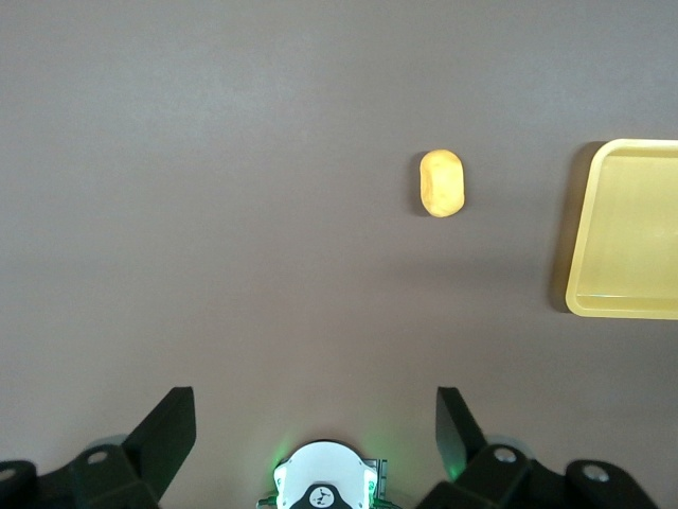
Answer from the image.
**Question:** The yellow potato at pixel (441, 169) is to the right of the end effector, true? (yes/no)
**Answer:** yes

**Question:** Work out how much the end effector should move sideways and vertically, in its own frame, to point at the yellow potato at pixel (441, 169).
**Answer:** 5.5 inches to the right, 5.8 inches up

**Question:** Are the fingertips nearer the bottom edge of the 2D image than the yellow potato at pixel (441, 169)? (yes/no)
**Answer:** yes

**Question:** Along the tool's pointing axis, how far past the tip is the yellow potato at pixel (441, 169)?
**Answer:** 15.2 inches

